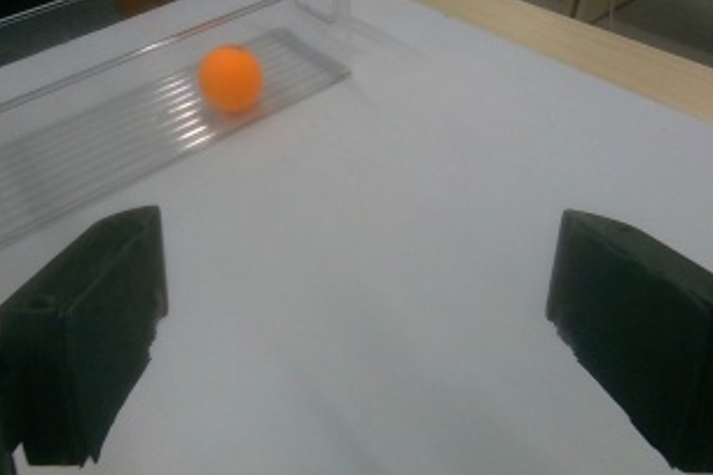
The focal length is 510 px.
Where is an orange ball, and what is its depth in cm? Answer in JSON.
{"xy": [232, 78], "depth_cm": 29.4}
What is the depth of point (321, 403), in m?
0.196
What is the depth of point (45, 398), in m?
0.065
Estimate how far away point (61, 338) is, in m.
0.063
